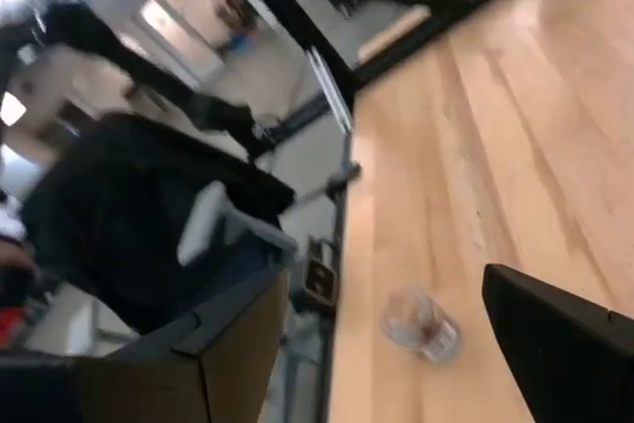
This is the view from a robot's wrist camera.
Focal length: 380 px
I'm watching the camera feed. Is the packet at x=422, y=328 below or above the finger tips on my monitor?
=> In the frame, the packet at x=422, y=328 is below the finger tips.
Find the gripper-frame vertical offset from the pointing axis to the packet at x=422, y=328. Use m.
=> Move the gripper 0.120 metres down.
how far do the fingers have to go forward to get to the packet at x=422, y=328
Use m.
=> Close to 0.136 metres.
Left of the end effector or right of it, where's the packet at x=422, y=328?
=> My answer: right.
